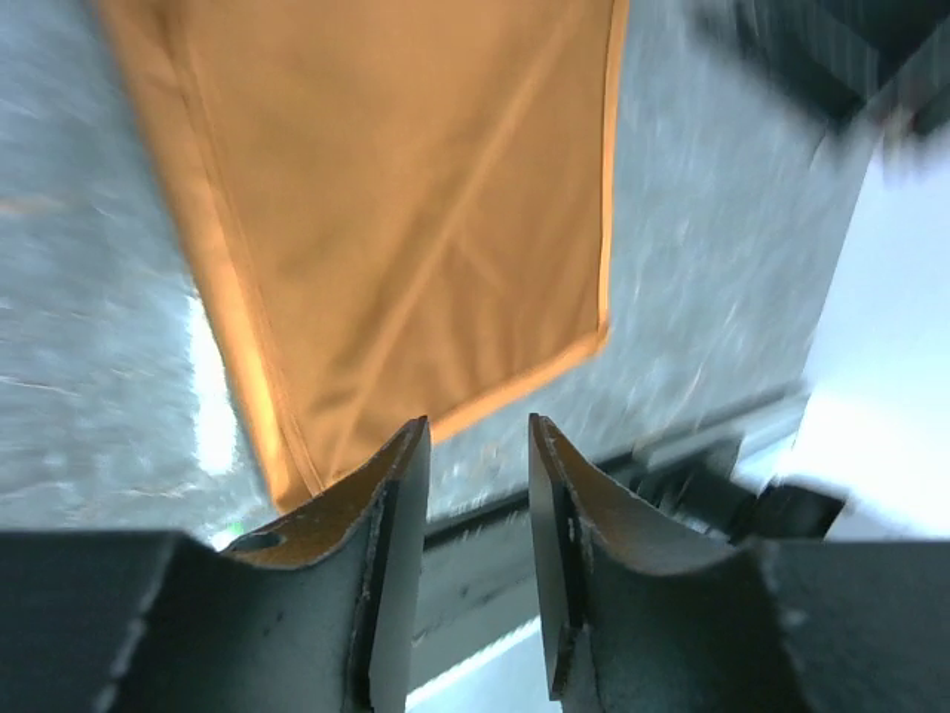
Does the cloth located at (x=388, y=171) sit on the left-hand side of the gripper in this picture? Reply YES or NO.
YES.
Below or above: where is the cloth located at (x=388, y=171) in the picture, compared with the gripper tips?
Above.
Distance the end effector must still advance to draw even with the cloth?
About 154 mm.
